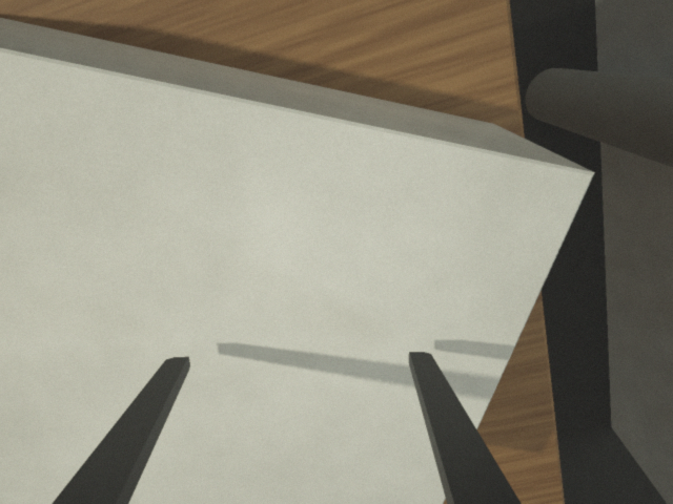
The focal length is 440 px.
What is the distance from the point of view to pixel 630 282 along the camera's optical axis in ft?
2.791

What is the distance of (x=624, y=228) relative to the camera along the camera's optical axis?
0.822 meters

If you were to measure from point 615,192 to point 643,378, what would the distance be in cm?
39.3

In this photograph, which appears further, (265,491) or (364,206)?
(265,491)

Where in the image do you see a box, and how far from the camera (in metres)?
[251, 271], 0.130 metres

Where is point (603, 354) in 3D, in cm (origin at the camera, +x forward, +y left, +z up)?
(103.1, -62.4, -24.0)

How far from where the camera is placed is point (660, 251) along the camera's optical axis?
729 millimetres

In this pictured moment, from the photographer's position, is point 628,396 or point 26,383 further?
point 628,396

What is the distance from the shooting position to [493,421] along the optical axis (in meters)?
0.269

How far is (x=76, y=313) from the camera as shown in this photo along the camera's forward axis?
0.136 m

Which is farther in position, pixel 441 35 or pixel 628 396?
pixel 628 396

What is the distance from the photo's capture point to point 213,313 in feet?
0.445

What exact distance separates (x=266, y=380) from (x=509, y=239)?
0.291 feet

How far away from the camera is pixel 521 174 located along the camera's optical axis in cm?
11.7

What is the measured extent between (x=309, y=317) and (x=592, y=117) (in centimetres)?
60.0

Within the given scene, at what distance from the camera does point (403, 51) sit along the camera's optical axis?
0.182 meters

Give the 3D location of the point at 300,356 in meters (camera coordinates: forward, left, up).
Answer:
(0.143, 0.012, -0.034)

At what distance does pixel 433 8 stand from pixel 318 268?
12.0 cm
